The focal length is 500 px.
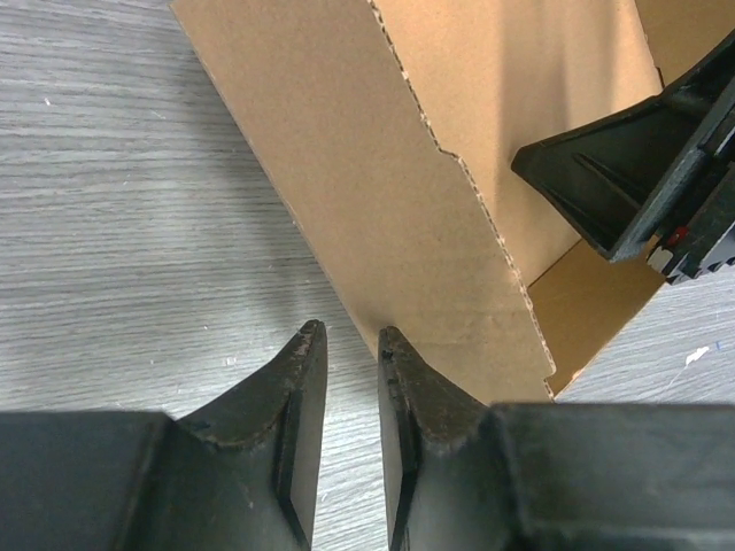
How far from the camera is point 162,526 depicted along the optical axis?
0.036 meters

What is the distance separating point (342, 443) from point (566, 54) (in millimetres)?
235

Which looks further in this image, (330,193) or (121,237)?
(121,237)

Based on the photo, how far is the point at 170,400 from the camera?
0.191 meters

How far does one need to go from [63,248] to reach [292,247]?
84 millimetres

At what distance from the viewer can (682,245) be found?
184 millimetres

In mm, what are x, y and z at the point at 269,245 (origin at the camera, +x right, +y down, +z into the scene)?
(-41, -13, 205)

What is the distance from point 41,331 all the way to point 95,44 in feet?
0.335

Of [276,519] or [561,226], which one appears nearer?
[276,519]

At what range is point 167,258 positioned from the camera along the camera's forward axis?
187 mm

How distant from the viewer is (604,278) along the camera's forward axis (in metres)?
0.245

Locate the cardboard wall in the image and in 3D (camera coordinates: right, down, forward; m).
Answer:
(388, 172), at (0.005, -0.026, 0.127)

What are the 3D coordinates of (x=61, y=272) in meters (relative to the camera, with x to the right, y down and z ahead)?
(-0.107, -0.001, 0.170)

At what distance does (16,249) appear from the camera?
0.538ft

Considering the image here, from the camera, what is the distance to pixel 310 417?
103 mm

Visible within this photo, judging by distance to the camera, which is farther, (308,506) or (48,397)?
(48,397)

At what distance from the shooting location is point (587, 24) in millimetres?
277

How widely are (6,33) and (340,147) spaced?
12.2cm
